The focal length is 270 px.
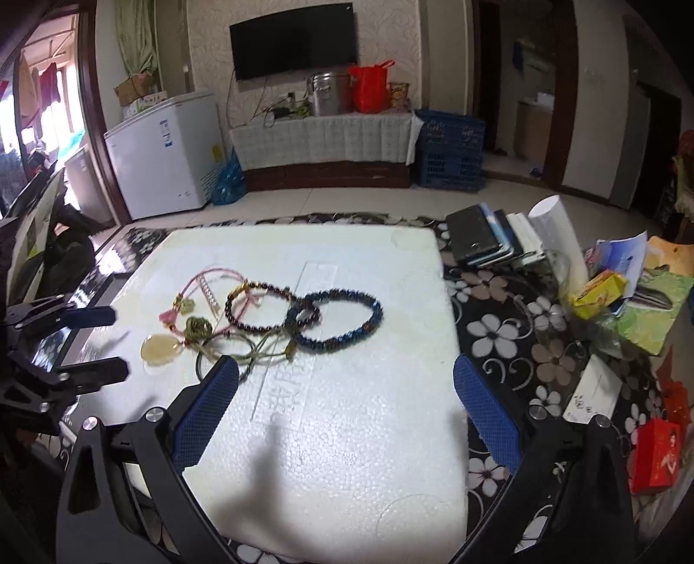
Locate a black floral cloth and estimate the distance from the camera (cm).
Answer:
(499, 330), 28.0 cm

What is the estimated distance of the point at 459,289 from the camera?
33.5cm

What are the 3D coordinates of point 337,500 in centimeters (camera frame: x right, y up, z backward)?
(-0.3, -10.8, -10.1)

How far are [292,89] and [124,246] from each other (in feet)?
5.559

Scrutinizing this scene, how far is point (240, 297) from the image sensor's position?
21.1 cm

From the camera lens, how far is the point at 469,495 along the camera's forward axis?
0.490ft

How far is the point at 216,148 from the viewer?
5.515 feet

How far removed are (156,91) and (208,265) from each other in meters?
2.355

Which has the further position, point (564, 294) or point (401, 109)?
point (401, 109)

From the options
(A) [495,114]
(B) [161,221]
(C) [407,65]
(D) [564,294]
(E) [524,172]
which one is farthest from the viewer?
(A) [495,114]

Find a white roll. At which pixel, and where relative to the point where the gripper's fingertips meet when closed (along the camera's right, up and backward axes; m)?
[558,230], offset (0.262, 0.103, -0.114)

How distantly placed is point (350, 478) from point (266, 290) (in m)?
0.156

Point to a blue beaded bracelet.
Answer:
(338, 319)

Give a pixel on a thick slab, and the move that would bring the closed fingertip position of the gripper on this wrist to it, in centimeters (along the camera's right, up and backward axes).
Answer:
(347, 412), offset (0.2, -3.5, -0.9)

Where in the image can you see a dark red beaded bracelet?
(265, 306)

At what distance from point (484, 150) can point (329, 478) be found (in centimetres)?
323.4

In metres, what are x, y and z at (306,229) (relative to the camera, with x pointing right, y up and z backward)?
(-0.040, 0.060, -0.283)

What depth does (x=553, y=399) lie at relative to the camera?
0.201 metres

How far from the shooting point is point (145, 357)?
0.164 meters

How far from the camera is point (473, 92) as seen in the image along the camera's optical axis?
4.455 ft

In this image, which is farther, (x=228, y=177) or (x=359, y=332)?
(x=228, y=177)

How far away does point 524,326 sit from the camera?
278 millimetres
